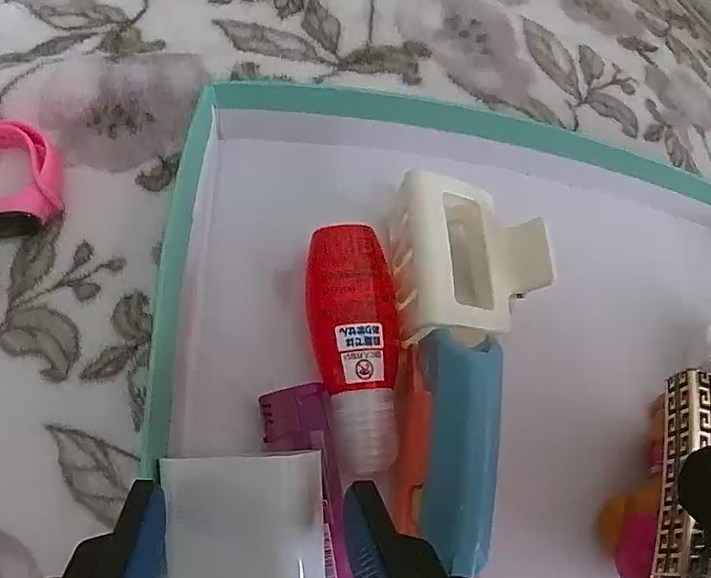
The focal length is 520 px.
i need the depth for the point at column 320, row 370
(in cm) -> About 15.2 cm.
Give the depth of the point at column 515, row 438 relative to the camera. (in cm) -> Somewhere near 16.9 cm.
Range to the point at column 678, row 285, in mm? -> The point at column 678, row 285 sits about 208 mm away.
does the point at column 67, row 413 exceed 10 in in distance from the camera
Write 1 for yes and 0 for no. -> 0
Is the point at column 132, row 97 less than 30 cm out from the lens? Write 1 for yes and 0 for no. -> 1
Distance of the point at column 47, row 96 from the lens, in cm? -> It's about 17.5 cm away.
